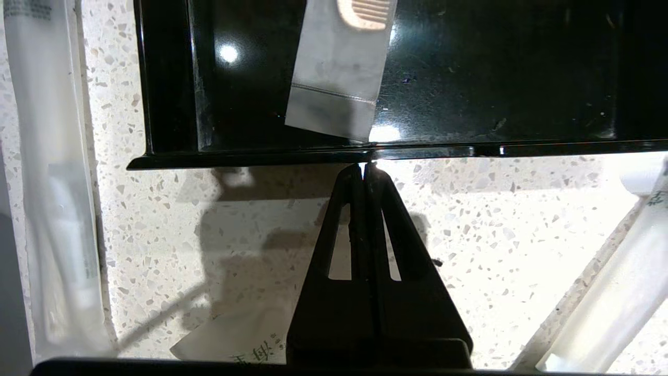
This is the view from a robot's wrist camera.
**Need to know if the point at x=417, y=224 is further from the camera than the point at x=151, y=123. Reply YES or NO.**
YES

**Range to the point at x=562, y=175? A rough figure will do.**
approximately 0.17 metres

**how far away is the point at x=289, y=121 from the camera in this shot
A rough figure will do.**
approximately 0.16 metres

**what is distance of the point at x=63, y=50 to the camera
A rough figure will do.**
approximately 0.16 metres

**Is the gap between the camera and the point at x=533, y=27 smaller than 0.08 metres? Reply YES or NO.**
NO

**I want to know how far the point at x=590, y=194 is from the camera. A rough figure will do.**
approximately 0.18 metres

